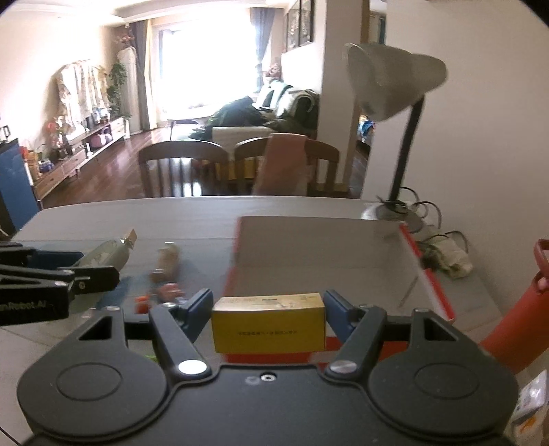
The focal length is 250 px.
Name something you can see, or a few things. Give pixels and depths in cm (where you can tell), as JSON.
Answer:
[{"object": "grey desk lamp", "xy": [388, 82], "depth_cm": 26.2}, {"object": "pink cloth", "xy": [283, 161], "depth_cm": 98.9}, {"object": "bright window", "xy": [202, 51]}]

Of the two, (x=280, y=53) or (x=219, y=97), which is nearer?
(x=280, y=53)

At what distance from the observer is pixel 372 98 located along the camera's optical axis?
33.9 centimetres

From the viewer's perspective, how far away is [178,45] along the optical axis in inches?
134.96

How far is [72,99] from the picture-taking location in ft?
7.549

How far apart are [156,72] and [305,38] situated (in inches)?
122.87

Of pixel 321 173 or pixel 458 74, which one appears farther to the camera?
pixel 321 173

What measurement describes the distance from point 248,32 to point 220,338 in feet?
15.698

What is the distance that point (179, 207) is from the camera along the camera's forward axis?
23.07 inches

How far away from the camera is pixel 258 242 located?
0.396 m

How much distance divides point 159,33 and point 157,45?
0.843 ft

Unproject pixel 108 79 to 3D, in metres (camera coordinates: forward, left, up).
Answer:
(3.063, 2.626, 2.531)

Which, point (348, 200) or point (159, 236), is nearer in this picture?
point (159, 236)

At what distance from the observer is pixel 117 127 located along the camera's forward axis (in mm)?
3376

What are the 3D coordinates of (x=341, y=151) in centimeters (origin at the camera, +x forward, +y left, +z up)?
(202.2, -62.5, 68.8)

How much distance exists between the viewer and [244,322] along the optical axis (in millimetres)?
115

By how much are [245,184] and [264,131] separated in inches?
33.59

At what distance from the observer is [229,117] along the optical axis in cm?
195.4
